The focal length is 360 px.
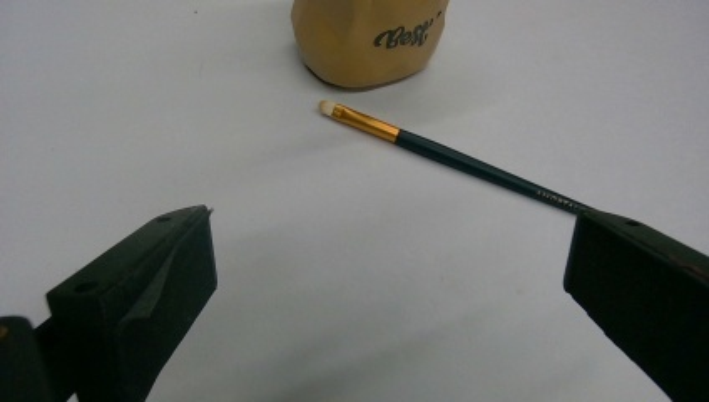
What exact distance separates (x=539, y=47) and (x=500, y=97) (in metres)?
0.070

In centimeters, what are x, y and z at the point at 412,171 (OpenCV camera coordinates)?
(2.7, -1.4, 17.4)

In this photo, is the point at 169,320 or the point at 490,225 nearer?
the point at 169,320

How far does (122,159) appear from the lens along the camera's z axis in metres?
0.158

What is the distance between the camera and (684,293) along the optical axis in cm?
6.4

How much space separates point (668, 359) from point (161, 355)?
0.311 feet

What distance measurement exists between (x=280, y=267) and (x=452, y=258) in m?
0.070

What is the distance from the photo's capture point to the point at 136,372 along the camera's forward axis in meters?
0.061

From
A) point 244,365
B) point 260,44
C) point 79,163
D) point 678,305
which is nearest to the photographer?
point 678,305

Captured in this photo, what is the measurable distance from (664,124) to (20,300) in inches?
12.72

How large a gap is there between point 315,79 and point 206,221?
13.8 centimetres

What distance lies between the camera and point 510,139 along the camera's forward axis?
0.194 m

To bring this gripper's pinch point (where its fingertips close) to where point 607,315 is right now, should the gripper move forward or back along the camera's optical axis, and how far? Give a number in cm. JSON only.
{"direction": "back", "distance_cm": 3.3}

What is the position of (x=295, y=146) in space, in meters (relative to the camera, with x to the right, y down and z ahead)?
(-0.029, -0.026, 0.174)

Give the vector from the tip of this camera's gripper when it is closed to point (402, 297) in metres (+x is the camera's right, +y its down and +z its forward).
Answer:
(0.008, 0.029, 0.025)

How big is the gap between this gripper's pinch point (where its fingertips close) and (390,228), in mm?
42

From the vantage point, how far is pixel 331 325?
12.9cm

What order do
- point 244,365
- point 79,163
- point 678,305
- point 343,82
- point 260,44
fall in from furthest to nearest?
point 260,44 > point 343,82 > point 79,163 > point 244,365 > point 678,305

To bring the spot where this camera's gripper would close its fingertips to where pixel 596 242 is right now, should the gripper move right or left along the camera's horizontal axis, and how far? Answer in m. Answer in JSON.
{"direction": "right", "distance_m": 0.046}

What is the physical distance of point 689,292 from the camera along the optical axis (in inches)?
2.48

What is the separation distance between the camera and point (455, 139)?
7.44 inches

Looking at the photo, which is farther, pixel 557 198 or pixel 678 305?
pixel 557 198

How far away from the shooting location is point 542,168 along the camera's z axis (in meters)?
0.185

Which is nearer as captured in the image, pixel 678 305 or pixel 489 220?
pixel 678 305

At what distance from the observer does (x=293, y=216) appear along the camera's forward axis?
153 mm

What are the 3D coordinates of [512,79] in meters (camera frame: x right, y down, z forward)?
(0.097, -0.075, 0.224)
